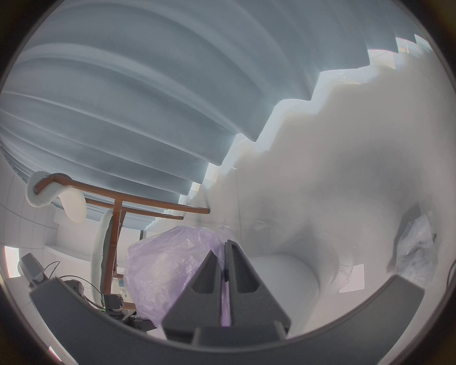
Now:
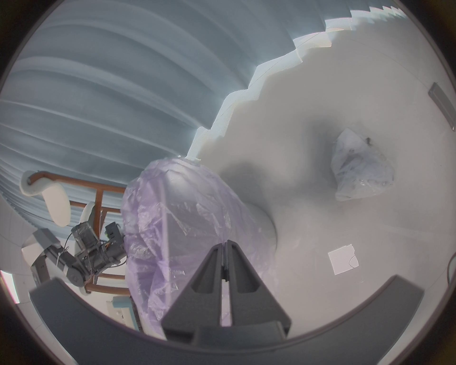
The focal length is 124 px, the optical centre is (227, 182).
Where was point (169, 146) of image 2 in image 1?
[202, 154]
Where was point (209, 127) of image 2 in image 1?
[253, 138]
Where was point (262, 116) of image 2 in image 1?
[329, 145]
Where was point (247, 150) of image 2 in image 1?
[306, 187]
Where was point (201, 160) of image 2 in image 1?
[238, 176]
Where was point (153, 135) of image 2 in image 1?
[184, 140]
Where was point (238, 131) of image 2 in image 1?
[295, 157]
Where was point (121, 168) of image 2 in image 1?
[143, 168]
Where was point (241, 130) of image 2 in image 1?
[299, 156]
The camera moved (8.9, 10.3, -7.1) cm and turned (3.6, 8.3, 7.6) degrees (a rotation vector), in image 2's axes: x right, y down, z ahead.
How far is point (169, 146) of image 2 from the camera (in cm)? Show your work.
Same point in image 1: (202, 154)
Lens distortion: too large to triangulate
Depth by eye ≈ 52.1 cm
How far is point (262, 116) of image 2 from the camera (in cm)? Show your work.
Same point in image 1: (329, 145)
Lens distortion: too large to triangulate
Depth by eye ≈ 34.9 cm
